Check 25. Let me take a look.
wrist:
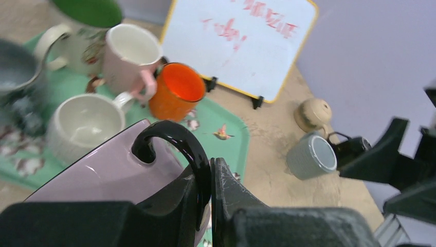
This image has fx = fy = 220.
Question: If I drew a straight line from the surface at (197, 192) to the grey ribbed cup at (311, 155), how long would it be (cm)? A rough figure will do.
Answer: 47

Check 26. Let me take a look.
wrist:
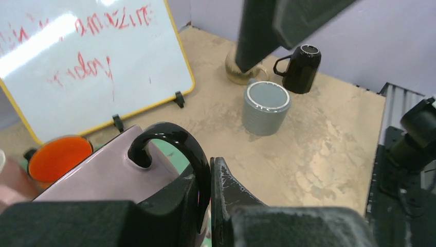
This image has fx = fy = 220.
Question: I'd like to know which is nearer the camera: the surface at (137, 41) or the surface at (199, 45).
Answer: surface at (137, 41)

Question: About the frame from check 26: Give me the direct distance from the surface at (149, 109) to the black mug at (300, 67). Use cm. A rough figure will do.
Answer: 39

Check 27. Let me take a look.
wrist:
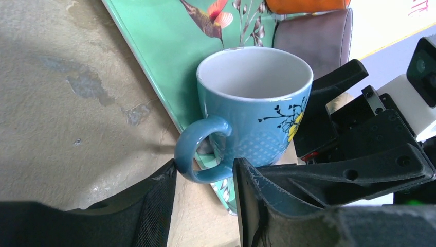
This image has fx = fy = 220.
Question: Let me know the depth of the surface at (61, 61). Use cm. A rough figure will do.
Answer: 11

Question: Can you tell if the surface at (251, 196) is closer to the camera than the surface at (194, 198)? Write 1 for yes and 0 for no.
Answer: 1

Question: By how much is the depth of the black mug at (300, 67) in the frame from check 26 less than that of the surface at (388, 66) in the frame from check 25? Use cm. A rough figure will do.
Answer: 15

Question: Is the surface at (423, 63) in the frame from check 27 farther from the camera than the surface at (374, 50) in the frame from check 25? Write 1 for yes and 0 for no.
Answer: 0

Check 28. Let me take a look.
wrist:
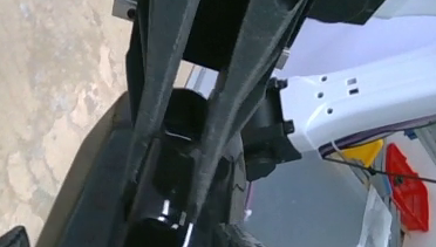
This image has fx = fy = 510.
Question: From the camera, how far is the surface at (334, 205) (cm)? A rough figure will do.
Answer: 86

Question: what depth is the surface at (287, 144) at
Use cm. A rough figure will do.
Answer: 49

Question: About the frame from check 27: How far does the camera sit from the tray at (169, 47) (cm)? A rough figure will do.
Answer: 16

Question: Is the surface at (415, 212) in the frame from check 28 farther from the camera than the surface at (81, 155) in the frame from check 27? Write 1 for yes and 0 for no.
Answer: 1

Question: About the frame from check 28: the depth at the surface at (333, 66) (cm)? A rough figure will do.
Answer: 83

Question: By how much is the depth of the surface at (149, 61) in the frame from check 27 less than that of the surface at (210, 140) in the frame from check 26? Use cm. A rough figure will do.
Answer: 34

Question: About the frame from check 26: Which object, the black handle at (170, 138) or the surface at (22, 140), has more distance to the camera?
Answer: surface at (22, 140)

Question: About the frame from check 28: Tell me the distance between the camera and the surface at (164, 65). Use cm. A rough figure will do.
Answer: 17

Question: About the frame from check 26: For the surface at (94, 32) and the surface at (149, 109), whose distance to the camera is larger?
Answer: surface at (149, 109)

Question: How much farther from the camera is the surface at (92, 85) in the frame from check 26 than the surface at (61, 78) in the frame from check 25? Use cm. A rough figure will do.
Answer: 8

